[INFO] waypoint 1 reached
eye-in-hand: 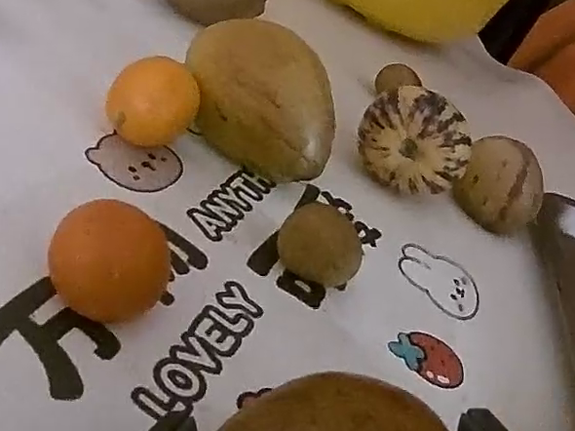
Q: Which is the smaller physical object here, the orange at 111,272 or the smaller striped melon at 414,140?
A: The orange
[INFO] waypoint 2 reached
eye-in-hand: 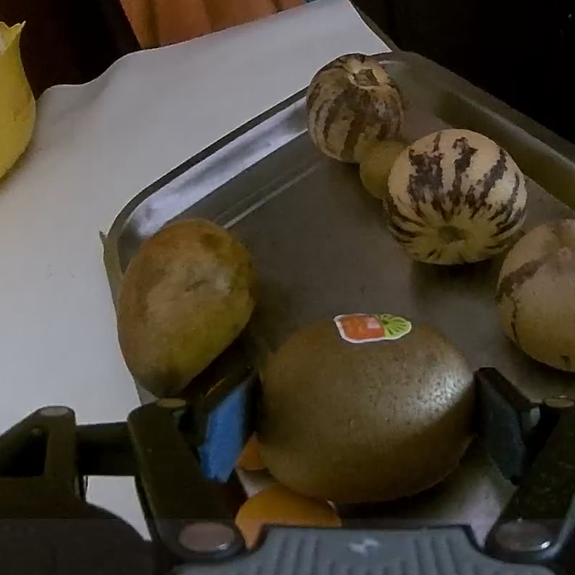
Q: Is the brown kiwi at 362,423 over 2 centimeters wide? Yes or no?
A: Yes
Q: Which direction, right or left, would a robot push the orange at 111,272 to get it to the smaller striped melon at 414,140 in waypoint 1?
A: Right
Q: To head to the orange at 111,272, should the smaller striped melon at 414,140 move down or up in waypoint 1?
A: Down
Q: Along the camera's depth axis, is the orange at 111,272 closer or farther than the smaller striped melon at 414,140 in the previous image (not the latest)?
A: Closer
